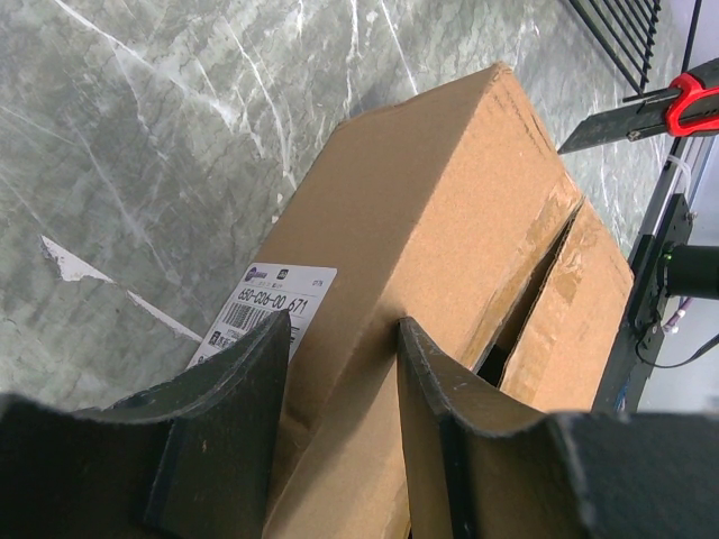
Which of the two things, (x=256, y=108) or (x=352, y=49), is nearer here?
(x=256, y=108)

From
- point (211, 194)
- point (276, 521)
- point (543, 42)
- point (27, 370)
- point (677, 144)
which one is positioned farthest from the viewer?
point (677, 144)

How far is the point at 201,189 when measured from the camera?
0.660 feet

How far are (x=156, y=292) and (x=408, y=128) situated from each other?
12.9 centimetres

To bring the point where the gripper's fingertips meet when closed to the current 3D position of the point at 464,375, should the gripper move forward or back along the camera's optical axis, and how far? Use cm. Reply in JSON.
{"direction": "back", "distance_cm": 5.7}

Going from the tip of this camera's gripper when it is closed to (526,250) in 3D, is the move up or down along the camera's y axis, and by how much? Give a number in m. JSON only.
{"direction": "up", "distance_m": 0.027}

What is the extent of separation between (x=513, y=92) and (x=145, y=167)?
15.3 centimetres

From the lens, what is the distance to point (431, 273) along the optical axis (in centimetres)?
15.2

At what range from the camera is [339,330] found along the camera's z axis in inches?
5.61

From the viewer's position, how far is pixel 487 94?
0.16 m

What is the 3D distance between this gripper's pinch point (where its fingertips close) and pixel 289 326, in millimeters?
18

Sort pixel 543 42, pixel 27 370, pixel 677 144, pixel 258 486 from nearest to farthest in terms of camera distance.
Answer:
pixel 258 486 < pixel 27 370 < pixel 543 42 < pixel 677 144

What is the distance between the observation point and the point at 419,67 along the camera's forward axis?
0.908 ft

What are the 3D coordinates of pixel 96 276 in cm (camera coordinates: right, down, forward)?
(-10.7, 0.2, 17.8)

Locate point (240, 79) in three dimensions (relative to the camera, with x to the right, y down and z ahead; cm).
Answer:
(-5.6, -9.2, 20.8)

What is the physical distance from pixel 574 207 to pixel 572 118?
0.24 meters

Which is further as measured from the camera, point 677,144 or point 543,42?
point 677,144

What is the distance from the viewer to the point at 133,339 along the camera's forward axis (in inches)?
7.43

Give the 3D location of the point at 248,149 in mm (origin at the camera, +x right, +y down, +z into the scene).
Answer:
(-53, -60, 213)

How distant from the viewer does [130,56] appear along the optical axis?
0.587 feet

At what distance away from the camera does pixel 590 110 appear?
0.41 metres

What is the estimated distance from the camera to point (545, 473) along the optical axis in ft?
0.11

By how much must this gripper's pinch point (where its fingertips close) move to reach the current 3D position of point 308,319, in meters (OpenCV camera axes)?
(-0.012, -0.001, 0.008)

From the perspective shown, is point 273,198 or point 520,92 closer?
point 520,92

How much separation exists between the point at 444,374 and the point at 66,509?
6.9 cm

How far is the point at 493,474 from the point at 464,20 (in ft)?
1.06
